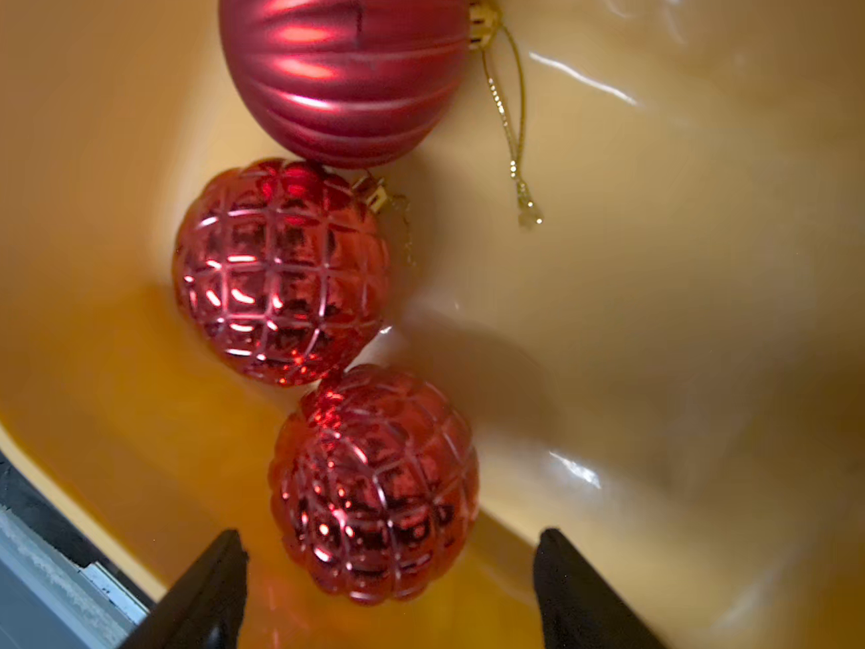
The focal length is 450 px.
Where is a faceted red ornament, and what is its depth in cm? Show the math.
Position in the image: (375, 467)
Edge pixels: (292, 558), (456, 411)
Size in pixels = √((456 - 292)² + (558 - 411)²) = 220 px
Actual size ≈ 5.2 cm
Depth = focal length × actual size / size in pixels = 450 × 5.2 / 220 = 10.6 cm
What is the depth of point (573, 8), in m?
0.114
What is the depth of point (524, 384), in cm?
13.4
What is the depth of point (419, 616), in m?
0.126
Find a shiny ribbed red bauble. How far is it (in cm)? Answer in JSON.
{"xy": [344, 8], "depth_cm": 8.4}
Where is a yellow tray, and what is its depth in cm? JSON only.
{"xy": [729, 363], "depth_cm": 11.6}
